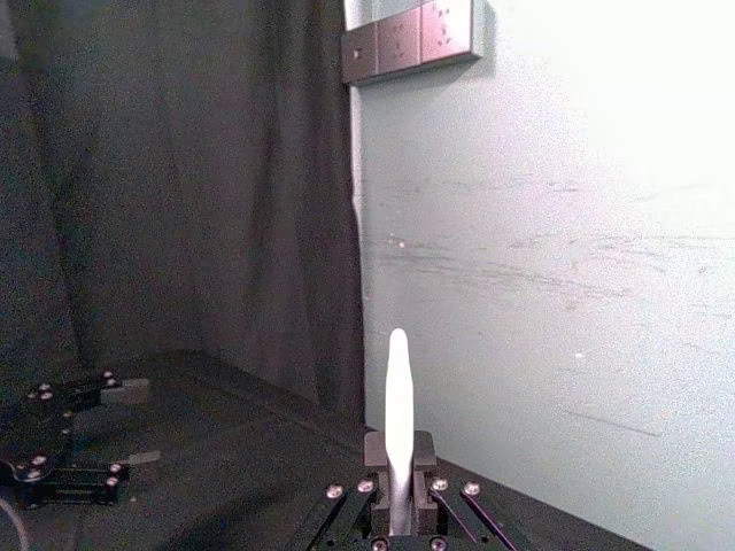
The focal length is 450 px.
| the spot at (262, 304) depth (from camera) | 87.1 cm. |
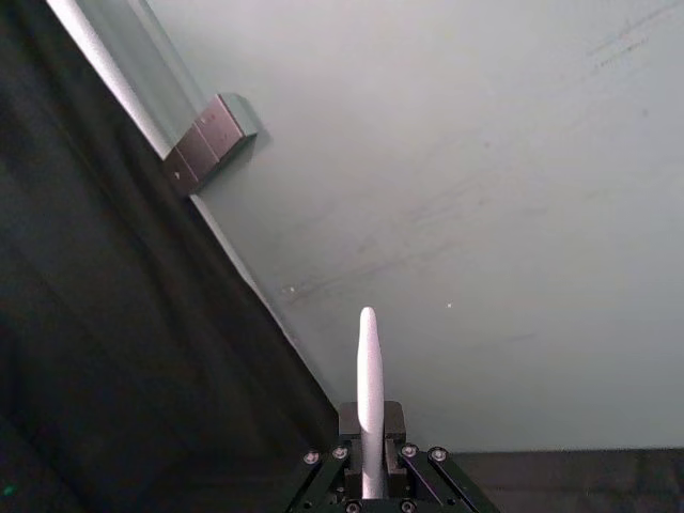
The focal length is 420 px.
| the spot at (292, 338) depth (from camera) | 99.9 cm. |
